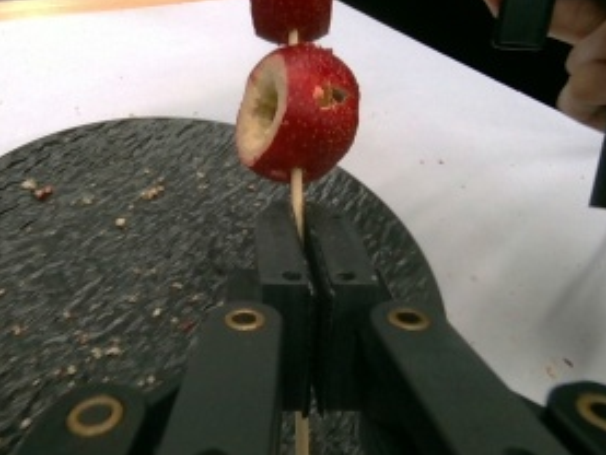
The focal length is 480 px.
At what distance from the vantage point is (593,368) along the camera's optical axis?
0.231m

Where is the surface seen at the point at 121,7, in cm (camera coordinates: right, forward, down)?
(-17.4, 43.3, -21.1)

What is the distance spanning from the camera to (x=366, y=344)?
75 millimetres

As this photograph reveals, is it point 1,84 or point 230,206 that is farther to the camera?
point 1,84

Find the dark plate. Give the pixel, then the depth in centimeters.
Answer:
[27, 283], 17.0 centimeters

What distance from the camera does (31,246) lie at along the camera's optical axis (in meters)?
0.183

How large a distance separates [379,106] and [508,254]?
16.0 cm

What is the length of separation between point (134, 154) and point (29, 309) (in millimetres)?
101

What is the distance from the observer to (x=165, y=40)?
382 mm

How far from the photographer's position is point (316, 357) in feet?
0.278

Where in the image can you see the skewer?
[294, 200]

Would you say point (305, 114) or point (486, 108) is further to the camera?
point (486, 108)

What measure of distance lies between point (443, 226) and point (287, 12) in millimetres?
205

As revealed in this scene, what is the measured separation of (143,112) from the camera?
0.967 ft

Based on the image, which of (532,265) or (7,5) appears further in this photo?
(7,5)

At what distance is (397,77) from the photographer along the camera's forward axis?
430mm

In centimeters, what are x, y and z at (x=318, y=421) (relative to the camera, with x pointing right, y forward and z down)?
(0.5, 16.0, 6.4)

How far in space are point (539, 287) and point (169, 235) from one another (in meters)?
0.193

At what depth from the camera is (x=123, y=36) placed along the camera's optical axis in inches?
14.64
